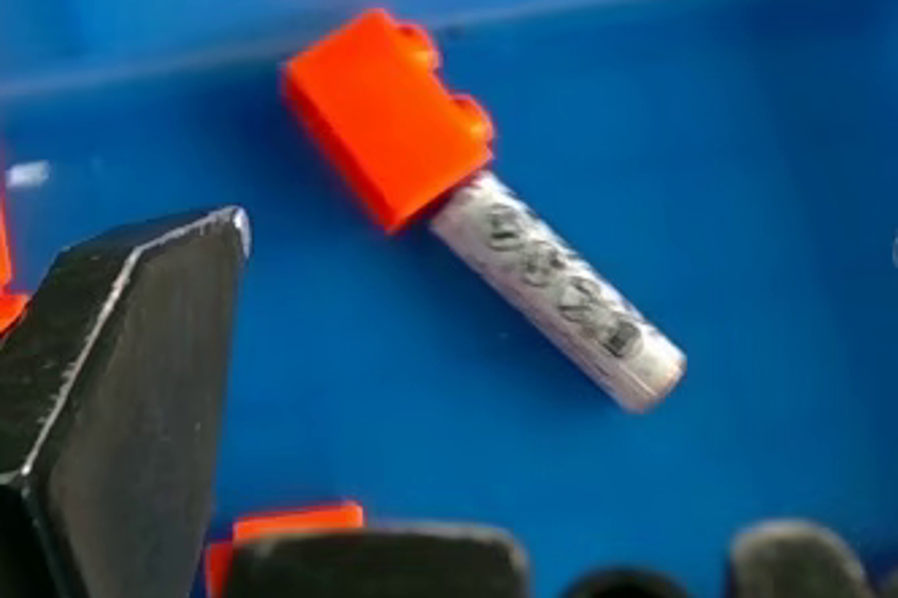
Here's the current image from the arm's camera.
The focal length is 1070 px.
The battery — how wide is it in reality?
Best guess: 1.3 cm.
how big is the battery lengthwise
Probably 4.6 cm.
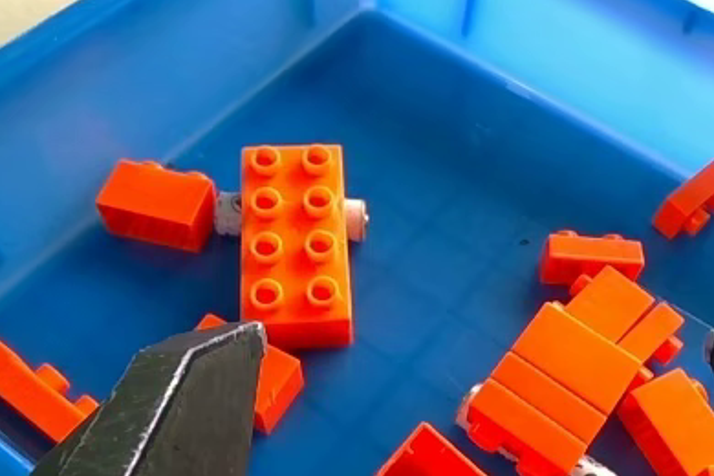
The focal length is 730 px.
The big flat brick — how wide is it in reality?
Best guess: 2.9 cm.
